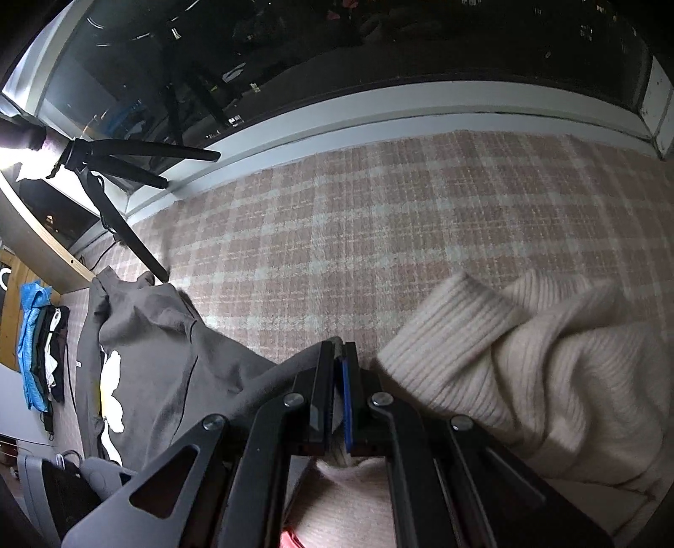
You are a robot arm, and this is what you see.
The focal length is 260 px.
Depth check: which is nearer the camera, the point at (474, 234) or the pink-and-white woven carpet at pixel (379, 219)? The point at (474, 234) is nearer.
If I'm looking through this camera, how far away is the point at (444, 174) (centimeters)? Its depth is about 16 cm.
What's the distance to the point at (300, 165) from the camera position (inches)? I'd estimate 8 in.
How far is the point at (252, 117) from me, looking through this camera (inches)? That's 9 in.
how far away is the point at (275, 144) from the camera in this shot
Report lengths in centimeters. The point at (275, 144) sits about 24 cm away.
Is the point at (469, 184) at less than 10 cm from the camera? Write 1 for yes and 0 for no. 0
